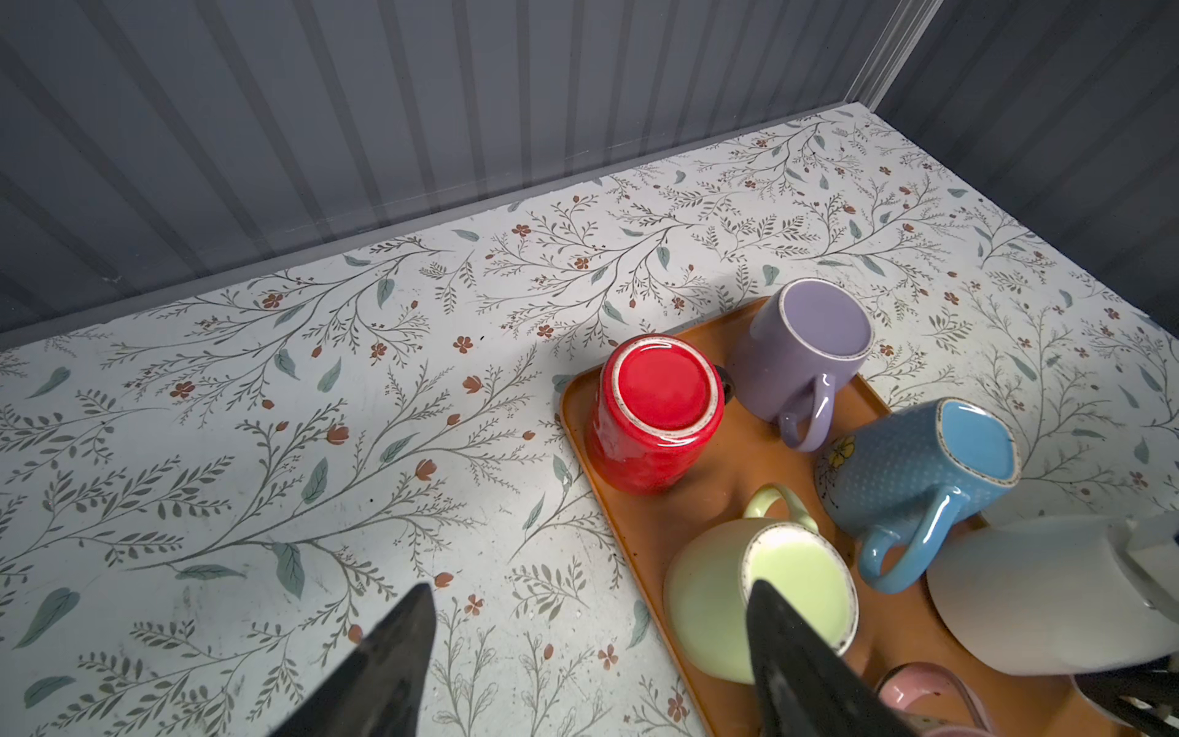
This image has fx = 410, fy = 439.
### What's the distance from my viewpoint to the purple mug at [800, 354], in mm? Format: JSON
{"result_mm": 297}

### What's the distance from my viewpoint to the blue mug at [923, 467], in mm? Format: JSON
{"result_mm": 252}

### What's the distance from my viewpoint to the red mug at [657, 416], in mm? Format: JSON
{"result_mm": 256}

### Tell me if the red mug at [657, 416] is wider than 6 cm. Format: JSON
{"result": true}

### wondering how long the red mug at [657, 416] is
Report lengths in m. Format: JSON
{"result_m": 0.109}

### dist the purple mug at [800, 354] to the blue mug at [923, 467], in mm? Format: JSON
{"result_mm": 95}

